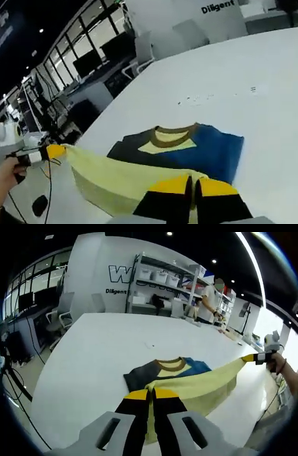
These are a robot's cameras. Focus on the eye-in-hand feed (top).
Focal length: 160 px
does the spot at (247, 68) sit further than 700 mm away from the lens
no
Estimate how far from the lens the spot at (86, 87) is. Measure in millimetres. Reply in plain English.
The spot at (86, 87) sits about 2390 mm away.
Estimate depth: the spot at (283, 18). Measure in millimetres. Reply in plain English.
About 1249 mm from the camera.
Along the viewing direction, how far away is the spot at (202, 122)? Measure in millimetres. Reply in plain English.
Depth: 380 mm.
Compared with the spot at (88, 101), is the spot at (210, 96) farther from the camera?
no
Is the spot at (75, 190) more distant from the camera than 590 mm?
no
